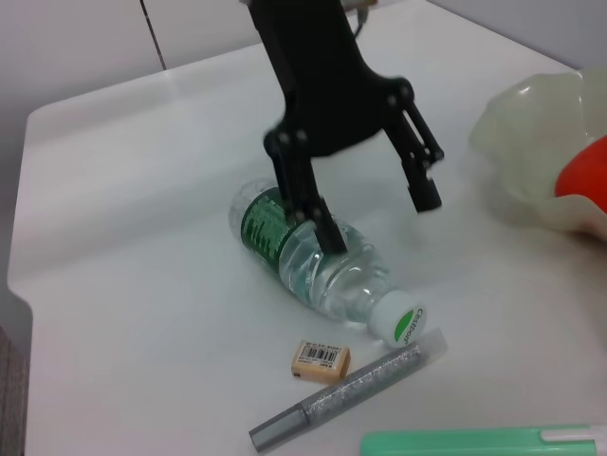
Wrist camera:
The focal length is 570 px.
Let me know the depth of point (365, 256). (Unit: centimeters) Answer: about 36 cm
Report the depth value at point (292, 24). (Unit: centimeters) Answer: about 29 cm
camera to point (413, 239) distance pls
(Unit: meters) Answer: about 0.44 m
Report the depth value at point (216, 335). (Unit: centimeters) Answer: about 40 cm
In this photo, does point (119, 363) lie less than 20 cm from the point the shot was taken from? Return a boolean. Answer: false
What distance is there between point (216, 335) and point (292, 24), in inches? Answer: about 8 in
